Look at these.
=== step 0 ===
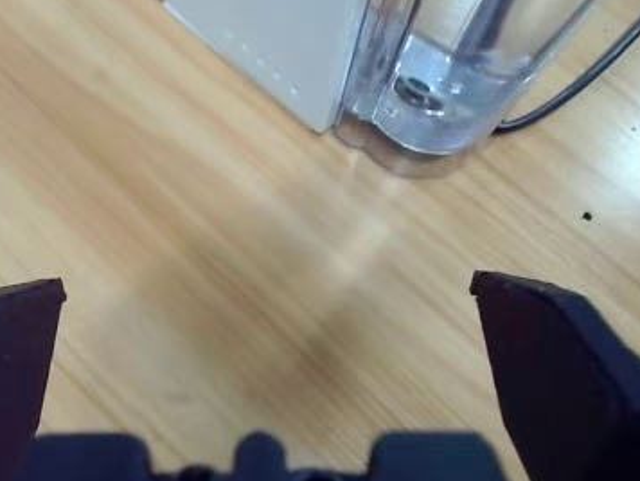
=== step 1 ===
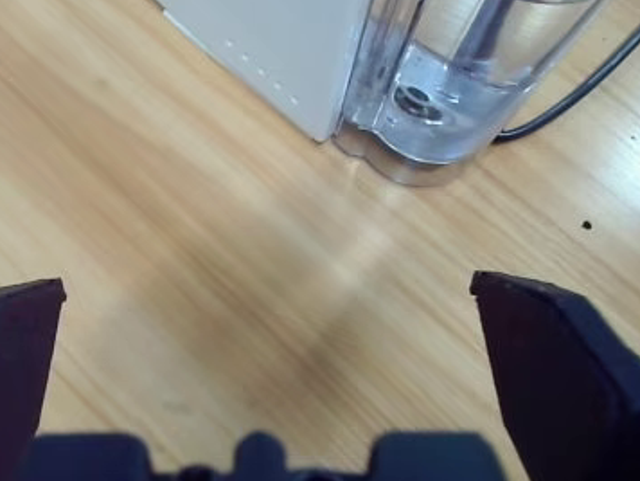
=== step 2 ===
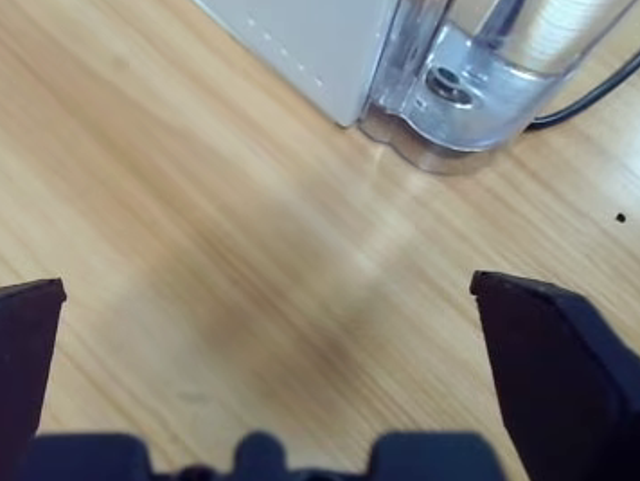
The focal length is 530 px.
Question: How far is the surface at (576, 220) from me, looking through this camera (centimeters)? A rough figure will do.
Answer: It's roughly 29 centimeters from the lens.

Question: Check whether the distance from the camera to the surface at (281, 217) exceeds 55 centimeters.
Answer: no

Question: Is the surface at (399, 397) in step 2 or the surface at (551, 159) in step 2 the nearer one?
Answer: The surface at (399, 397) in step 2 is the nearer one.

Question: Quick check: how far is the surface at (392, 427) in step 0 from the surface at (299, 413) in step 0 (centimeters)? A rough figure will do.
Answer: ~4 centimeters

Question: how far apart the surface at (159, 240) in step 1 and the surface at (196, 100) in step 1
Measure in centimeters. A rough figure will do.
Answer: ~8 centimeters

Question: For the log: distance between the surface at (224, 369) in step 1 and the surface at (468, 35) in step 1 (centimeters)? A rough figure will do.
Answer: Estimated: 17 centimeters.

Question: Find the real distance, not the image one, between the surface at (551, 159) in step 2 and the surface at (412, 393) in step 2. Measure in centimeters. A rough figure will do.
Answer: ~14 centimeters

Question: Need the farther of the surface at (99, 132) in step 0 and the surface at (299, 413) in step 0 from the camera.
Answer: The surface at (99, 132) in step 0.

